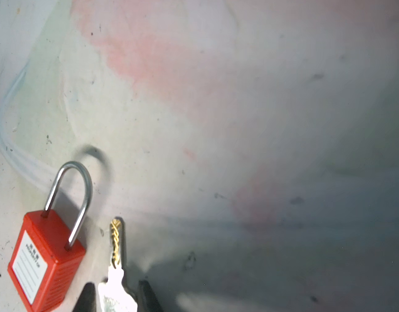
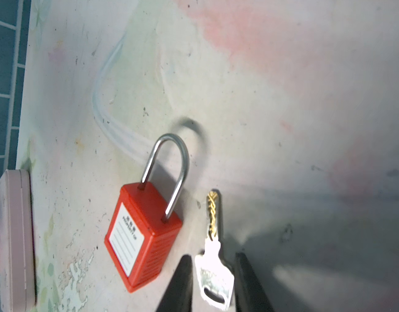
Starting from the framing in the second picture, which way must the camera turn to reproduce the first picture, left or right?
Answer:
right
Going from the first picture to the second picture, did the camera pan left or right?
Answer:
left
